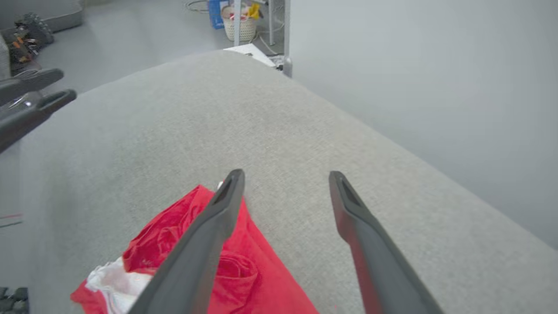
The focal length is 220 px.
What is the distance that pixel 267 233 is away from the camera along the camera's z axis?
0.781ft

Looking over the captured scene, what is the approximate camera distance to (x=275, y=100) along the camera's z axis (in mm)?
408

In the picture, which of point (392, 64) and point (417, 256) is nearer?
point (417, 256)

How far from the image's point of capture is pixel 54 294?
0.213 meters

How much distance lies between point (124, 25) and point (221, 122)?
7.925 ft

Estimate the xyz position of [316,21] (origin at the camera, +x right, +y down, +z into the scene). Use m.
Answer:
(0.107, -0.378, 0.598)

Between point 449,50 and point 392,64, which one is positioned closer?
point 449,50

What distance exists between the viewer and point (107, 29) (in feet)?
6.360

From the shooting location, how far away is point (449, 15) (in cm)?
34.8

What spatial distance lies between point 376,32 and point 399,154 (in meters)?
0.301

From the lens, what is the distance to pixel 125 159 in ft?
1.035

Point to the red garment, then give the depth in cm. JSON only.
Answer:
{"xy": [266, 275], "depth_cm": 18.6}

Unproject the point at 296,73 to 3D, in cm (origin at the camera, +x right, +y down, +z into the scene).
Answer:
(6.7, -30.4, 79.2)

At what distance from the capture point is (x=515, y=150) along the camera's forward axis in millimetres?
352

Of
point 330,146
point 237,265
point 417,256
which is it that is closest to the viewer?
point 237,265

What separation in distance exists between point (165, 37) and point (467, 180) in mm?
2097

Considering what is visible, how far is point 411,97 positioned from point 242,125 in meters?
0.380

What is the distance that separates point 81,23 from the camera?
208.8 centimetres
